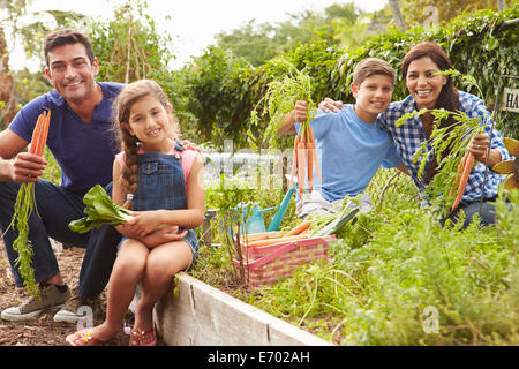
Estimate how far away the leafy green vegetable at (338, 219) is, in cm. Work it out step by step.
Edge pixels: (321, 237), (357, 204)
True span ≈ 25.3 cm
Span in pixels = sqrt((357 - 321)^2 + (237 - 204)^2) = 49 px
Focal length ≈ 480 px
Distance = focal length * true span / span in pixels = 480 * 25.3 / 49 = 247.8 cm
